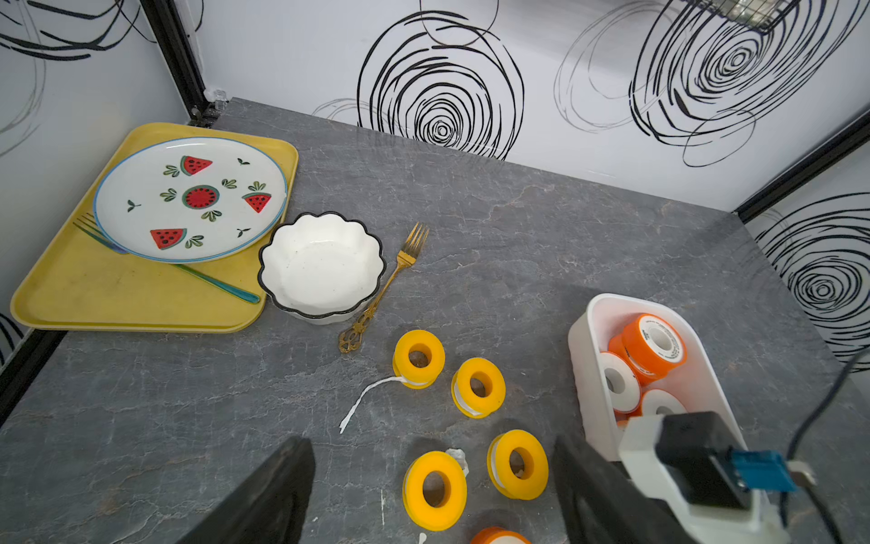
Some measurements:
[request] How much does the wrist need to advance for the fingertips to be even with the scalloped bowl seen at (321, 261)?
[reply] 29.7 cm
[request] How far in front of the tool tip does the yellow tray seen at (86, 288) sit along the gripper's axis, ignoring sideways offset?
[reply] 22.0 cm
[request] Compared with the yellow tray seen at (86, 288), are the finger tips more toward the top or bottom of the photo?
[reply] Bottom
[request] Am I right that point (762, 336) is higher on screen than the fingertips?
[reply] Yes
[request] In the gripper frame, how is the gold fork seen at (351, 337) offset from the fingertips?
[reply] Left by 9.5 cm, then down by 13.6 cm, then forward by 22.7 cm
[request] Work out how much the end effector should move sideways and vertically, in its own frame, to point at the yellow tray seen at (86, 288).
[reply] Left by 36.8 cm, then down by 6.9 cm
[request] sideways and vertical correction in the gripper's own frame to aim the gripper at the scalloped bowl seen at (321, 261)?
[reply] Left by 14.3 cm, then down by 7.6 cm
